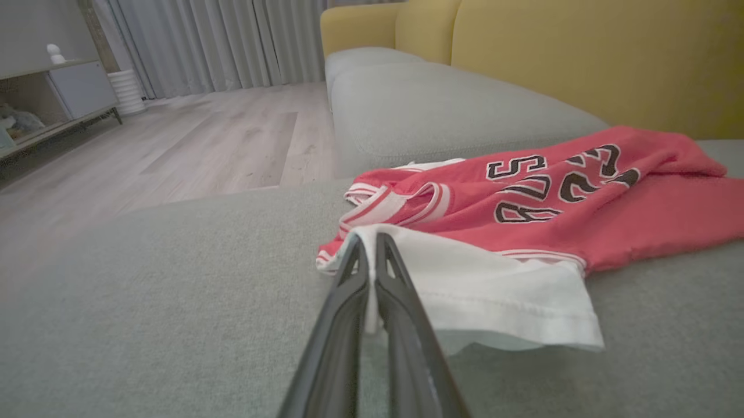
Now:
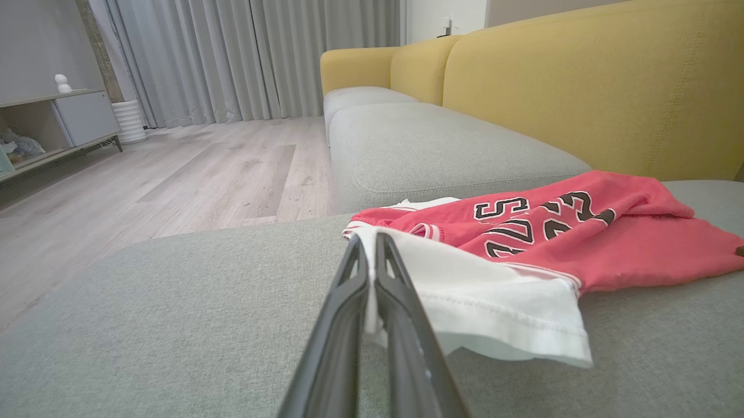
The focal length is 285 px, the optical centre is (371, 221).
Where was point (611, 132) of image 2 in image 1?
[634, 88]
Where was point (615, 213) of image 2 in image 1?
[639, 173]
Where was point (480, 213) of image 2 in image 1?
[493, 173]
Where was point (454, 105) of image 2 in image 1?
[463, 64]
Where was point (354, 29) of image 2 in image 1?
out of view
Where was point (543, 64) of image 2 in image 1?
[562, 14]
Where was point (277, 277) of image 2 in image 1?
[275, 242]
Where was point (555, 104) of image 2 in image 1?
[574, 58]
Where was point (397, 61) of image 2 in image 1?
[402, 19]
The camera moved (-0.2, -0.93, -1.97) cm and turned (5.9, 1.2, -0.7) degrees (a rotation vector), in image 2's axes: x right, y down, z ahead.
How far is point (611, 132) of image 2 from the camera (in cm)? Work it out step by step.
Match in image 1: (634, 88)
Lens distortion: too large to triangulate
Depth by eye ≈ 60.8 cm
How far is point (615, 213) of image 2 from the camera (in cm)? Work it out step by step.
Match in image 1: (639, 173)
Lens distortion: too large to triangulate
Depth by eye ≈ 28.7 cm
